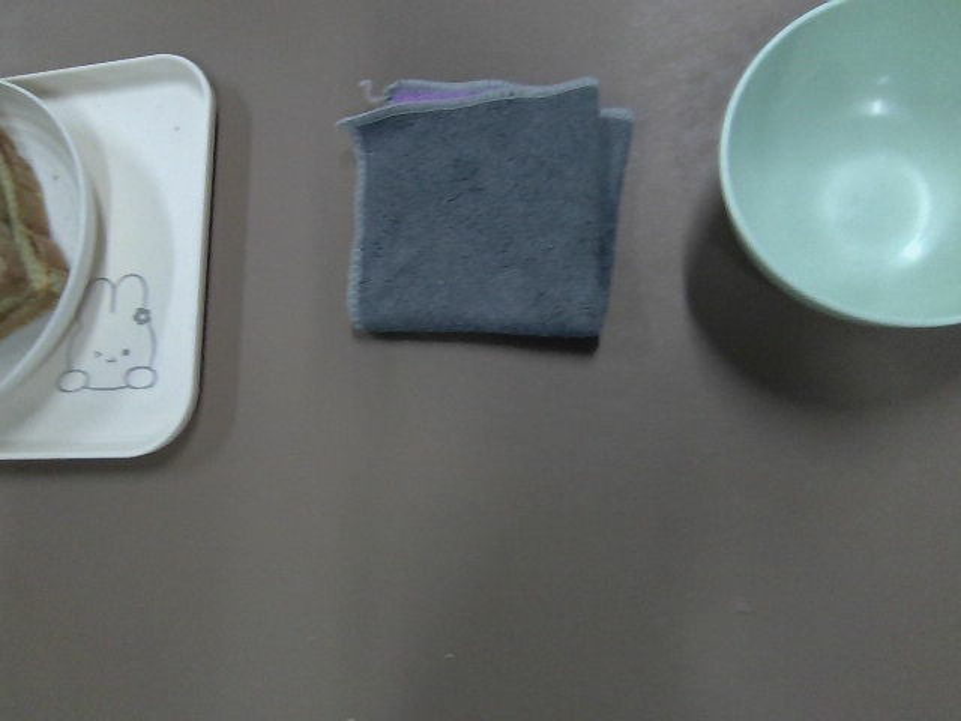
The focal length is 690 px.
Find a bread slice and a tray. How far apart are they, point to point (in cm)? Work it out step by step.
Bread slice: pixel (35, 271), depth ≈ 36.7 cm
Tray: pixel (111, 394), depth ≈ 37.1 cm
Difference across the image ≈ 7.6 cm
Depth difference = 37.1 - 36.7 = 0.4 cm
Distance = sqrt(difference across the image^2 + depth difference^2) = sqrt(7.6^2 + 0.4^2) = 7.6 cm
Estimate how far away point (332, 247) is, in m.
0.36
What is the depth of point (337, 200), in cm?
36.5
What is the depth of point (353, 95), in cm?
37.2
